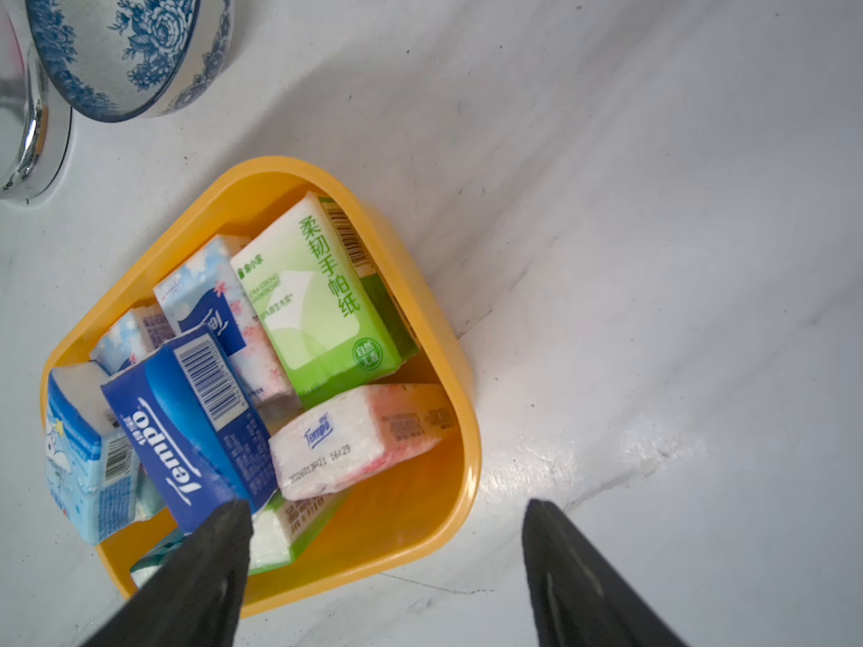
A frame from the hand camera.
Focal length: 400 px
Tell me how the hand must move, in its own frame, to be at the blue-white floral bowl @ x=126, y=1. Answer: 0.151 metres to the left, 0.126 metres up and 0.210 metres forward
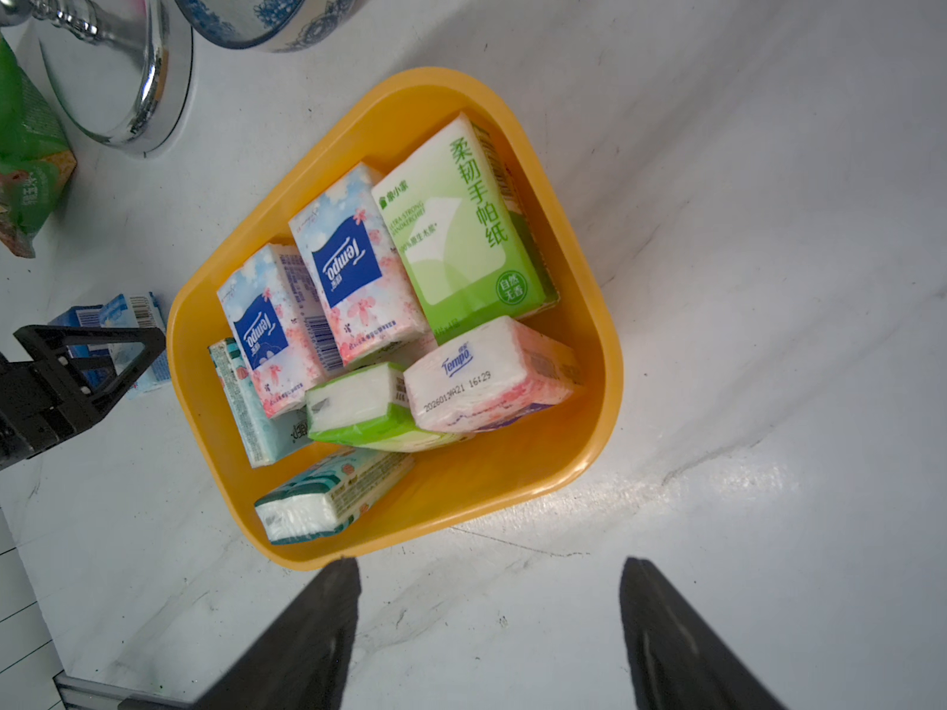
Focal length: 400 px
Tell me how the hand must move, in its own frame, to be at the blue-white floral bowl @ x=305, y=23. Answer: 0.087 metres to the left, 0.134 metres up and 0.165 metres forward
